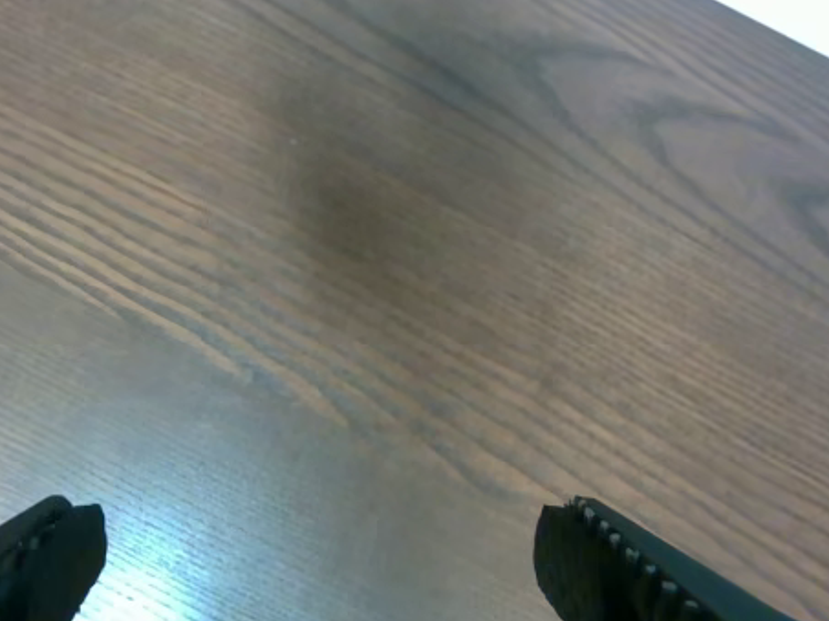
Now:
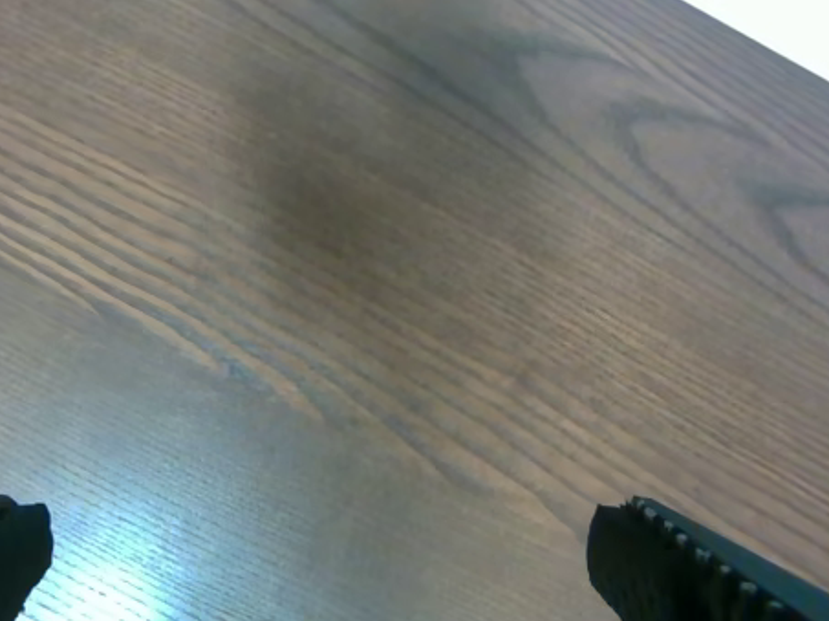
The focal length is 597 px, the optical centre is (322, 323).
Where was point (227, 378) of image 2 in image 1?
[251, 384]
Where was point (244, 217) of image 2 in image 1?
[266, 223]
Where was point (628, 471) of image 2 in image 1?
[658, 475]
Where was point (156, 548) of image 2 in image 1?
[182, 553]
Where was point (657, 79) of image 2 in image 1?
[682, 77]
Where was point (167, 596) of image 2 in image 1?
[194, 601]
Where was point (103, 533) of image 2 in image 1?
[130, 539]
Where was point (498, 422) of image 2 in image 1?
[524, 426]
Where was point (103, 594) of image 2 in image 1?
[131, 598]
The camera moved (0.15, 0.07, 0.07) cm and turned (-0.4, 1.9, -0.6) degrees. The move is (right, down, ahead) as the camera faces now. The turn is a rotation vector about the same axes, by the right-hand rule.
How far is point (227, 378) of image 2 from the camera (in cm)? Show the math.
Match in image 1: (251, 384)
Lens distortion: small
With the camera's turn undone = (251, 384) rotated by (0.4, -1.9, 0.6) degrees = (230, 379)
Shift in x = 230 - 227 = 3 px, too small to triangulate
Depth by eye ~ 32.6 cm
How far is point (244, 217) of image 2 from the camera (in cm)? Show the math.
Match in image 1: (266, 223)
Lens distortion: small
With the camera's turn undone = (266, 223) rotated by (0.4, -1.9, 0.6) degrees = (247, 218)
Shift in x = 247 - 244 = 3 px, too small to triangulate
Depth by eye ~ 33.7 cm
